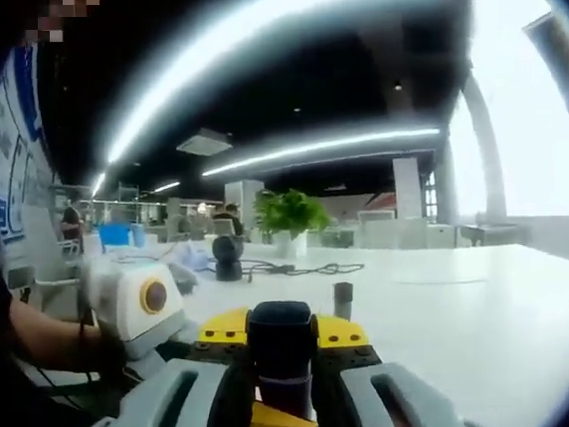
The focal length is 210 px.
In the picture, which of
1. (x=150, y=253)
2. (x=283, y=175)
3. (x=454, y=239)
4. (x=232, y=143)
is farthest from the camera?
(x=283, y=175)

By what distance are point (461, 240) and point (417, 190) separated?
266.8cm

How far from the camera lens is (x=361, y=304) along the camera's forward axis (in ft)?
1.26

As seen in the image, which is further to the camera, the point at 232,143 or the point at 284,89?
the point at 232,143

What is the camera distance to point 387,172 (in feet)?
15.47

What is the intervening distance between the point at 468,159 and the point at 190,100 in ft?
13.58

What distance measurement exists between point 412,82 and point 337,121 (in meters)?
1.50

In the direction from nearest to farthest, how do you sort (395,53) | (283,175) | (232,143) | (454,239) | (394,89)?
1. (395,53)
2. (454,239)
3. (394,89)
4. (232,143)
5. (283,175)

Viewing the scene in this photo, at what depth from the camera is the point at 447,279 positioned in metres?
0.42

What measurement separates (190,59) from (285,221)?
2150mm

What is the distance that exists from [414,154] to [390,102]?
2.13m

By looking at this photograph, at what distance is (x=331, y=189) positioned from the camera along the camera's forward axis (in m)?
5.14

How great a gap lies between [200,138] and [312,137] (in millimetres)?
2123

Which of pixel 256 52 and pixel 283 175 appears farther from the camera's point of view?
pixel 283 175

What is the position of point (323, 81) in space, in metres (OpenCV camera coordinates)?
(0.486, -1.677, 2.252)

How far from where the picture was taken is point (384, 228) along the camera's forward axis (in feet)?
4.60

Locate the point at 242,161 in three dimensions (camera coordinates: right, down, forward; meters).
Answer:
(-0.981, -1.195, 4.707)

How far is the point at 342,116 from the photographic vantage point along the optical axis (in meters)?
3.10

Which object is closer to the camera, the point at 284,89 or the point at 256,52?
the point at 256,52

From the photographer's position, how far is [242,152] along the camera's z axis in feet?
14.65

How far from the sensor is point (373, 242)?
1.45 meters

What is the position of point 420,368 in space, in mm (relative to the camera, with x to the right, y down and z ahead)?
(157, 183, 156)

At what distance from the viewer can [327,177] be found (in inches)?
203.47
